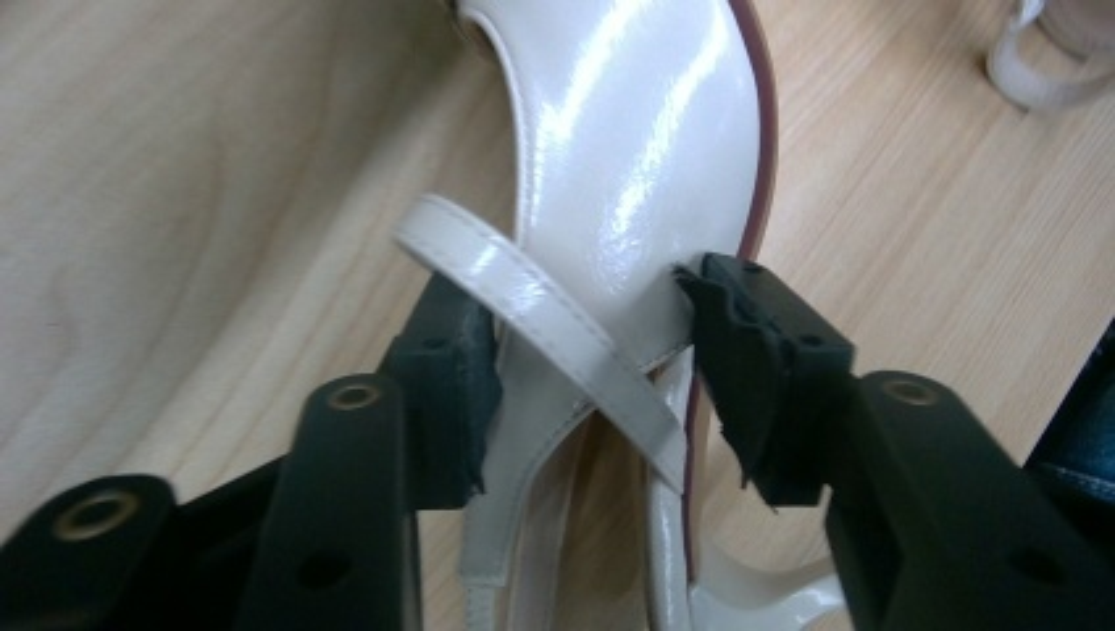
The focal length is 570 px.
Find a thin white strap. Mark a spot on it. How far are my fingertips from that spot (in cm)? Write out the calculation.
Where the fingertips would meet: pixel (582, 291), depth ≈ 10.8 cm
Thin white strap: pixel (553, 327), depth ≈ 8.5 cm
Ahead = object depth - fingertip depth = 8.5 - 10.8 = -2.3 cm
Right of the fingertips ≈ -0.5 cm
Down from the fingertips ≈ 0.6 cm
Straight-line distance = sqrt(ahead^2 + right^2 + down^2) = sqrt((-2.3)^2 + (-0.5)^2 + 0.6^2) = 2.4 cm
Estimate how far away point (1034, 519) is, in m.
0.054
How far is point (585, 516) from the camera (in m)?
0.158
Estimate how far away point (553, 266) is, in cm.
9.3
